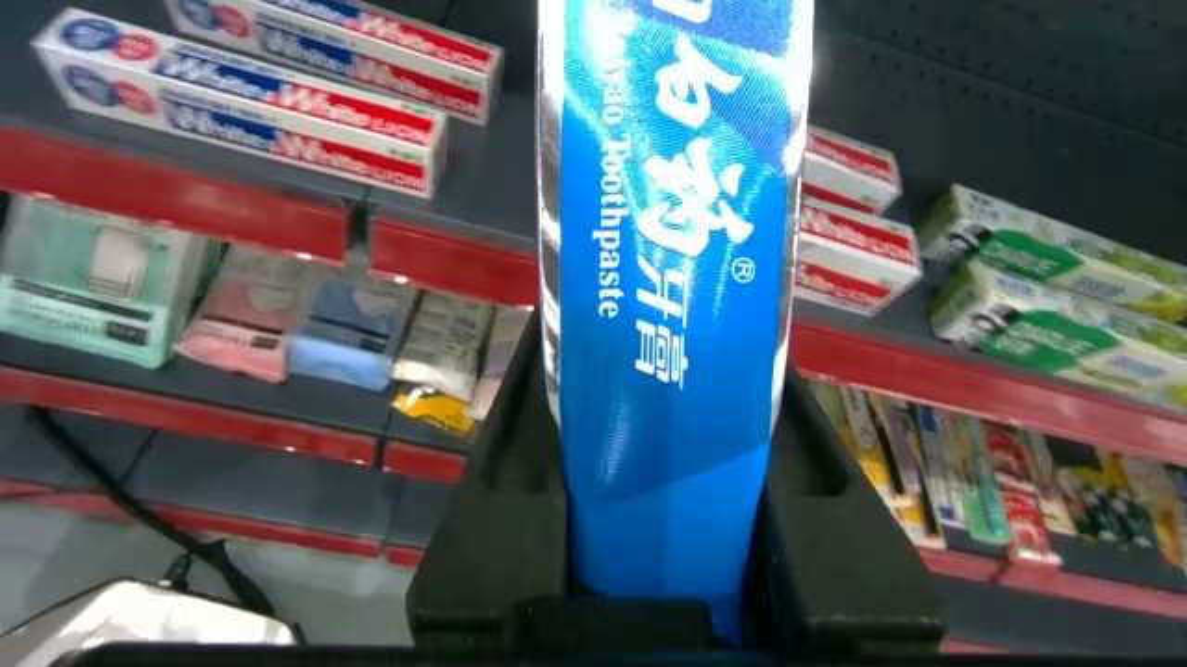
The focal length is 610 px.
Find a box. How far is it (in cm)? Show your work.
Pixel: (138, 76)
Opposite edges: (226, 147), (251, 59)
Apparent span = sqrt((251 - 226)^2 + (147 - 59)^2) = 91 px
Physical span: about 5.4 cm
Depth = focal length * physical span / apparent span = 610 * 5.4 / 91 = 36.2 cm
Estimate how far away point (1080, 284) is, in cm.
47.9
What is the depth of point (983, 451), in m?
0.92
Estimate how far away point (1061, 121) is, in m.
0.60
